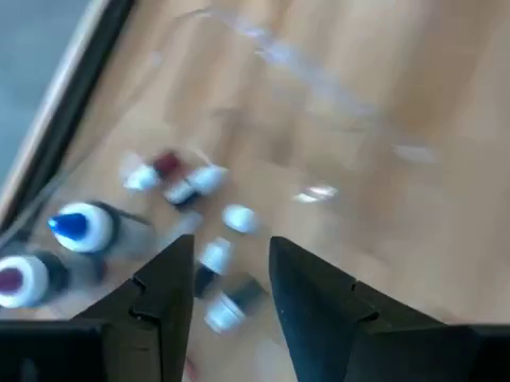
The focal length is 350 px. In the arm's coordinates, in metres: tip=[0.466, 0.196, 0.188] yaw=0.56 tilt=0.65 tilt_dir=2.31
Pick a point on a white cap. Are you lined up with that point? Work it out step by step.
White cap: pixel (215, 259)
Spot straight below the gripper: (248, 278)
Gap right in the image ≈ -0.024 m
Gap up in the image ≈ 0.014 m
Image right, in the arm's axes = (cos(yaw), sin(yaw)) = (cos(0.56), sin(0.56)) = (0.847, 0.531)
Image up, in the arm's axes = (-sin(yaw), cos(yaw)) = (-0.531, 0.847)
Move = gap right × image right + gap up × image up = -0.024 × (0.847, 0.531) + 0.014 × (-0.531, 0.847) = (-0.028, -0.001) m
Target = tip + move = (0.466, 0.196) + (-0.028, -0.001) = (0.438, 0.195) m
Distance to move = √((-0.028)² + (-0.001)²) = 0.028 m
Lined up (within 0.02 m)? 0.028 ≥ 0.02, so no
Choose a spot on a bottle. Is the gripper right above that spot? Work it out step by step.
Bottle: pixel (28, 277)
Spot straight below the gripper: (248, 278)
Gap right in the image ≈ -0.117 m
Gap up in the image ≈ -0.004 m
Image right, in the arm's axes = (cos(yaw), sin(yaw)) = (cos(0.56), sin(0.56)) = (0.847, 0.531)
Image up, in the arm's axes = (-sin(yaw), cos(yaw)) = (-0.531, 0.847)
Move = gap right × image right + gap up × image up = -0.117 × (0.847, 0.531) + (-0.004) × (-0.531, 0.847) = (-0.097, -0.066) m
Target = tip + move = (0.466, 0.196) + (-0.097, -0.066) = (0.369, 0.130) m
Distance to move = √((-0.097)² + (-0.066)²) = 0.117 m
Lined up (within 0.02 m)? 0.117 ≥ 0.02, so no
